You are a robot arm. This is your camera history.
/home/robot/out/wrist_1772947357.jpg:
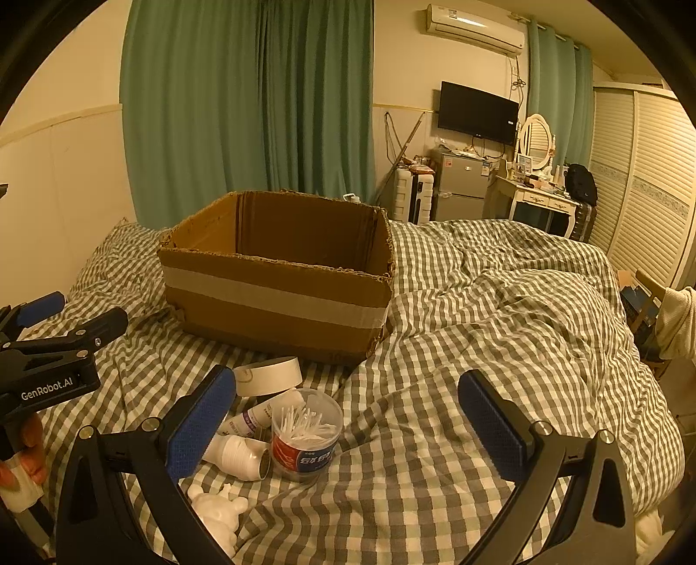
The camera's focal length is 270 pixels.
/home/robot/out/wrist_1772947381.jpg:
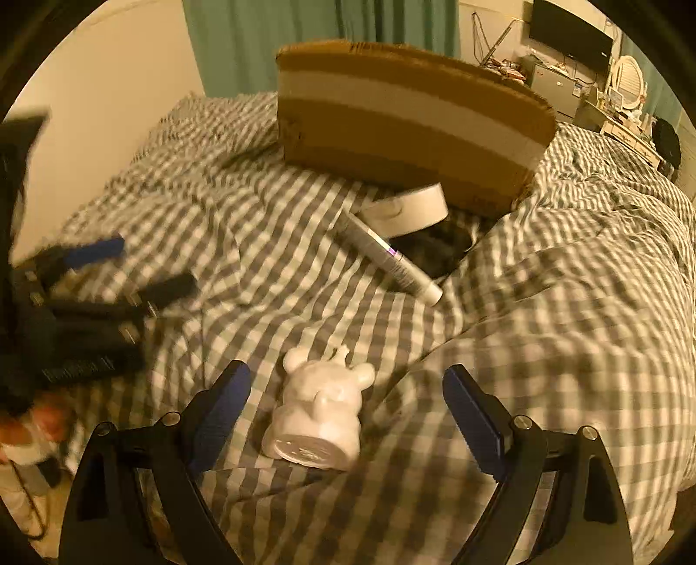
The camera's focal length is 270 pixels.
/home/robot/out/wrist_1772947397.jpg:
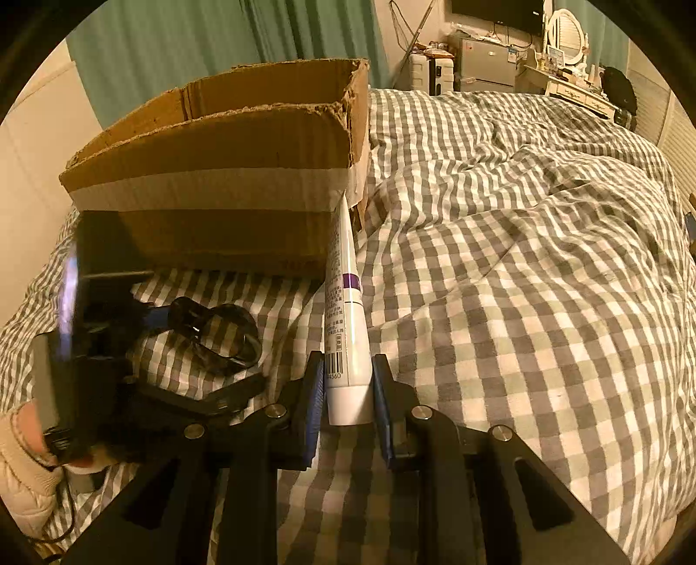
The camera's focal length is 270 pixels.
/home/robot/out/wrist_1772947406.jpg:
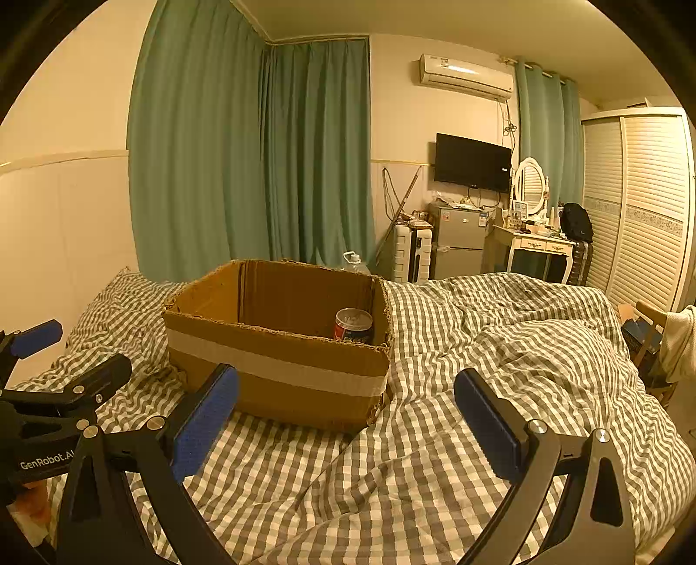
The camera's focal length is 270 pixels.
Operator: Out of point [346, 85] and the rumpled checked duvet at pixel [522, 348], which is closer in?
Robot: the rumpled checked duvet at pixel [522, 348]
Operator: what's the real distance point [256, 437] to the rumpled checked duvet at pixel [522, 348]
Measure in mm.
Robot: around 447 millimeters
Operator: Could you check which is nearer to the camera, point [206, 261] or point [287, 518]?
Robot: point [287, 518]
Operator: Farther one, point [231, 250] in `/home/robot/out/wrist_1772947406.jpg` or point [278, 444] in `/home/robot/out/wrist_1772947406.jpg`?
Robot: point [231, 250] in `/home/robot/out/wrist_1772947406.jpg`
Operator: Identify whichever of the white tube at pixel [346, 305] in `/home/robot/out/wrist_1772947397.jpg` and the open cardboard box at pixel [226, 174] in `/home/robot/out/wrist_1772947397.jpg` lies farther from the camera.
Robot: the open cardboard box
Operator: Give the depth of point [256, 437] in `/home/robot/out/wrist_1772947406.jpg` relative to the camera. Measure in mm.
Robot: around 304 millimeters
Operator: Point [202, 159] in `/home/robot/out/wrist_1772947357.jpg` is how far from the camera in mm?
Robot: around 1232 millimeters
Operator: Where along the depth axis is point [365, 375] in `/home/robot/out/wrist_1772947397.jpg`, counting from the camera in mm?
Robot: around 103 millimeters
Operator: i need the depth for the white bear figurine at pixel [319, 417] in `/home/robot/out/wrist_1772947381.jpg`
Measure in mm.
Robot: around 120 millimeters
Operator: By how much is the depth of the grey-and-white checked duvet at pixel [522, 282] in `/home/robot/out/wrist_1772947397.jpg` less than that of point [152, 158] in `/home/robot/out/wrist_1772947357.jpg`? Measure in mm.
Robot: 725 millimeters
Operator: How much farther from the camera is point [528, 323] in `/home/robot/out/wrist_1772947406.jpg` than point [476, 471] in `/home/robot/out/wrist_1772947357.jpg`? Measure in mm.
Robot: 366 millimeters
